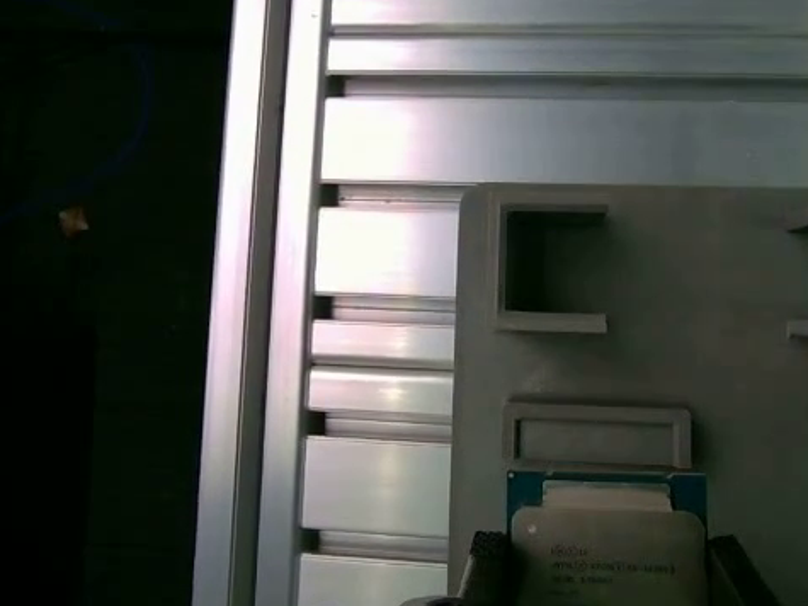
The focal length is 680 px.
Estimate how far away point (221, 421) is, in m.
0.23
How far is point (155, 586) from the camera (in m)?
1.04
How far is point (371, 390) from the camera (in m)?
0.23
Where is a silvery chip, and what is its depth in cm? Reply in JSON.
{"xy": [609, 574], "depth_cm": 12.5}
